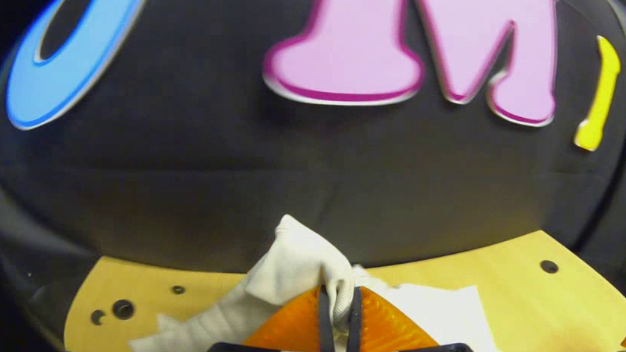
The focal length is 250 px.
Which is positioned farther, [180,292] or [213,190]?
[180,292]

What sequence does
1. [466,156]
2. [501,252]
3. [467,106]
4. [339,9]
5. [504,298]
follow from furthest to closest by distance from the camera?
[501,252] → [504,298] → [466,156] → [467,106] → [339,9]

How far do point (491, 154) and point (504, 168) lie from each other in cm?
4.3

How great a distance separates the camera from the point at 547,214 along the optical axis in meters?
0.353

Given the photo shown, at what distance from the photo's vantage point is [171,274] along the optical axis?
368mm

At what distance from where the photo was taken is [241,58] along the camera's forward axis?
0.155m

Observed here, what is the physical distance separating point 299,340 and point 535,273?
526 millimetres

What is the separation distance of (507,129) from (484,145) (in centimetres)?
3.9

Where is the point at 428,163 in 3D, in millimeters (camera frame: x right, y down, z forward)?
(115, -14, 225)

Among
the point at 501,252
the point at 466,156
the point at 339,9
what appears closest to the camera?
the point at 339,9

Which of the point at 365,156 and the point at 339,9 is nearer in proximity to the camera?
the point at 339,9

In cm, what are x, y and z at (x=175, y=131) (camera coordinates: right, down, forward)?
(-12.1, -4.4, 18.4)

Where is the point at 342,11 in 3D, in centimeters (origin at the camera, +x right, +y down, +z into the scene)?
(1.6, -13.1, 13.4)

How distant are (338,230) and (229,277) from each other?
0.789 feet

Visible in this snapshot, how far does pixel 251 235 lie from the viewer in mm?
278

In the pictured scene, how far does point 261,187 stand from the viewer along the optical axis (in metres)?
0.231

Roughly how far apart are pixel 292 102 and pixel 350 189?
0.373ft

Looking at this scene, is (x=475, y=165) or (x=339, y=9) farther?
(x=475, y=165)

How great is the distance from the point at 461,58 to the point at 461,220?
0.252 metres

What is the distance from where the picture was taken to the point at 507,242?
0.412 meters

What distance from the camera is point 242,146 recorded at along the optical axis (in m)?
0.201

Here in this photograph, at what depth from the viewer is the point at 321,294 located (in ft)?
0.392

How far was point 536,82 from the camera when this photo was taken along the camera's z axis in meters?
0.159
